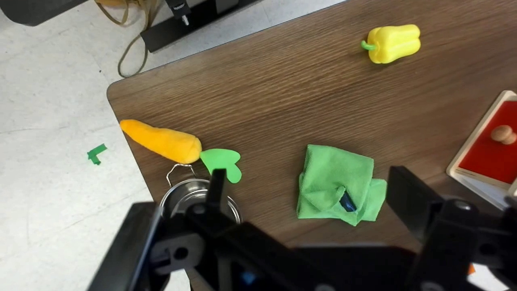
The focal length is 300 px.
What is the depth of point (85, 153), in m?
1.062
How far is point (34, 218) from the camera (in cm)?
109.0
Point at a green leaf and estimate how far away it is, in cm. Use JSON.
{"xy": [220, 161], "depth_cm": 40.1}
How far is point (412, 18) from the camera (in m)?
0.409
